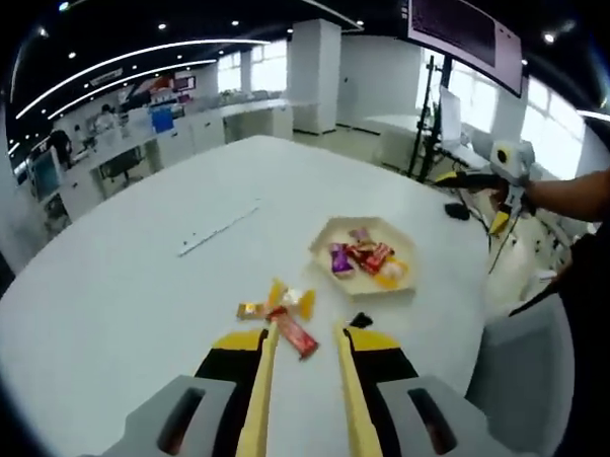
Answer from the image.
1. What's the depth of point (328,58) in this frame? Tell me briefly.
About 3.248 m from the camera.
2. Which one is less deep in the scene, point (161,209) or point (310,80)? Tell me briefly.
Point (161,209) is nearer.
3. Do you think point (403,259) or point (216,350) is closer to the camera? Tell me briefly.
point (216,350)
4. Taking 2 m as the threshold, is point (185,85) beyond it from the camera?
Yes.
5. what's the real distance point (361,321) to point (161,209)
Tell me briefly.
They're about 0.603 m apart.
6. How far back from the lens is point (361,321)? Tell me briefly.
Depth: 0.292 m.
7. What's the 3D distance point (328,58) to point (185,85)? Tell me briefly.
Approximately 3.182 m.
